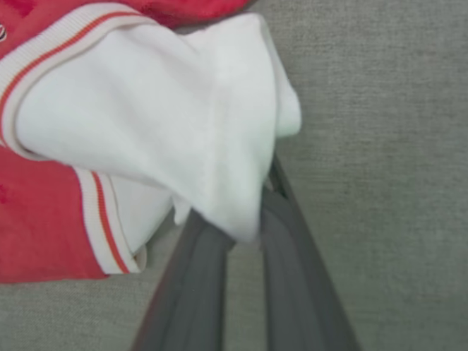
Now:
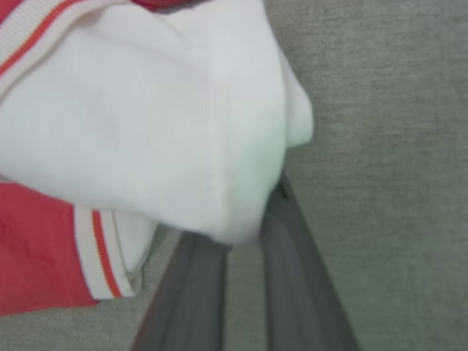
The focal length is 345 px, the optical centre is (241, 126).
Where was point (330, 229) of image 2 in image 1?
[310, 216]
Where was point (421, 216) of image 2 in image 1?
[384, 208]
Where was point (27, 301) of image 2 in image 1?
[46, 267]
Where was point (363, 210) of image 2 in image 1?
[337, 201]
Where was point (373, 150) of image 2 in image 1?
[348, 152]
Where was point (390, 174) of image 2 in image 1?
[360, 173]
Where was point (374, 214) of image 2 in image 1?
[346, 205]
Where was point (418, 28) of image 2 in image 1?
[389, 57]
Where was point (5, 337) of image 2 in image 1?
[21, 301]
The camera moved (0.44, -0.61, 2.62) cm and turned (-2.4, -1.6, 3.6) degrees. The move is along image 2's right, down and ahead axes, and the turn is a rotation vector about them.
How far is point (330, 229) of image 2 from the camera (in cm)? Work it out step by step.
Same point in image 1: (310, 216)
Lens distortion: small
Corrected for the turn = (310, 216) rotated by (2.4, 1.6, -3.6) degrees = (324, 196)
Shift in y = 196 - 229 = -33 px
Pixels from centre = 196 - 126 = 70 px
Depth = (focal length × move down - pixels from centre × move ahead) / shift = (345 × (-0.61) - 70 × 2.62) / (-33) = (-210.45 - 183.4) / (-33) = -393.85 / (-33) = 11.9 cm
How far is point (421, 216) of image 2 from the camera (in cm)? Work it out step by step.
Same point in image 1: (384, 208)
Lens distortion: small
Corrected for the turn = (384, 208) rotated by (2.4, 1.6, -3.6) degrees = (399, 184)
Shift in y = 184 - 216 = -32 px
Pixels from centre = 184 - 126 = 58 px
Depth = (focal length × move down - pixels from centre × move ahead) / shift = (345 × (-0.61) - 58 × 2.62) / (-32) = (-210.45 - 151.96) / (-32) = -362.41 / (-32) = 11.3 cm
